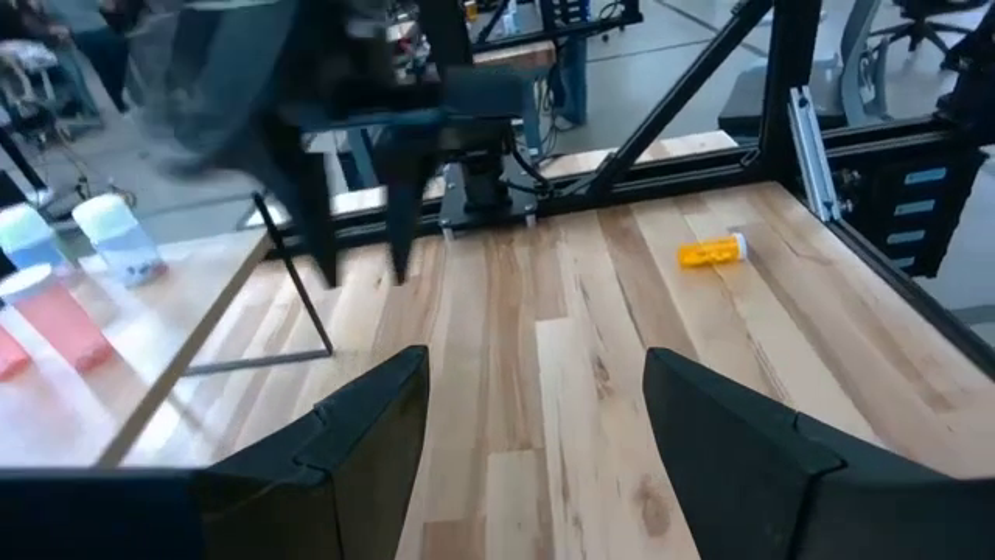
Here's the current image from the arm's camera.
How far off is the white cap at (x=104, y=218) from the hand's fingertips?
0.382 m

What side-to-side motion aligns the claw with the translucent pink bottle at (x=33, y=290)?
left: 0.264 m

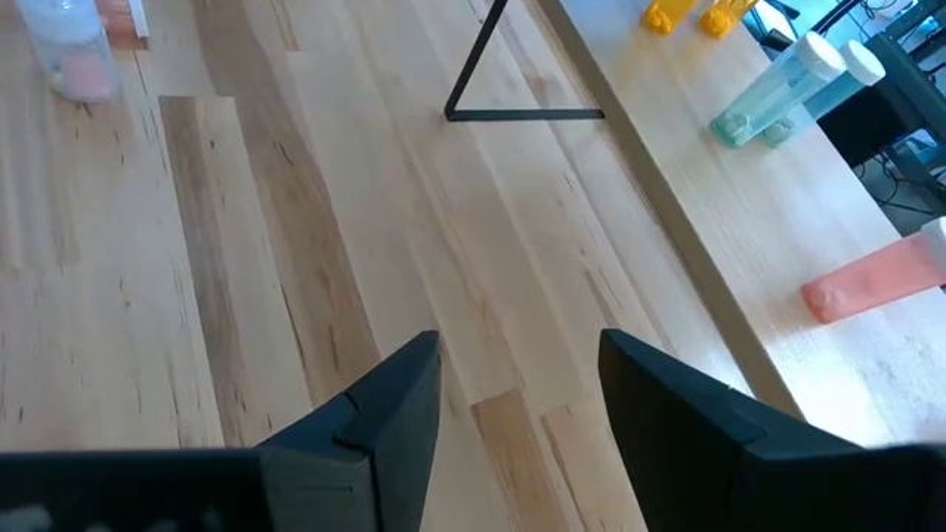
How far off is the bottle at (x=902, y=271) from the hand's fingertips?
0.235 m

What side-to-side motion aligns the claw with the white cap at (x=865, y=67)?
right: 0.191 m

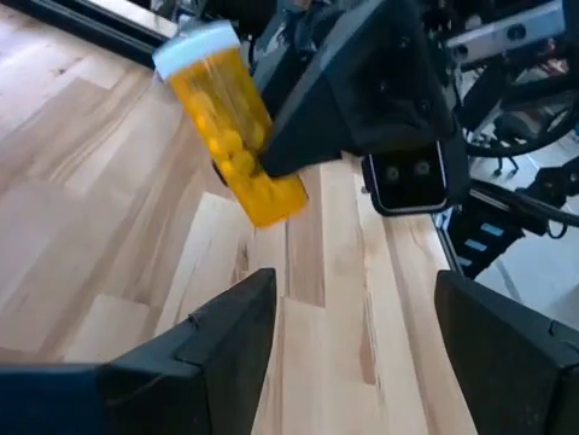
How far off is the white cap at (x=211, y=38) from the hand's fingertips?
0.085 m

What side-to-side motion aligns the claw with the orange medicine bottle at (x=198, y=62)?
left: 0.048 m

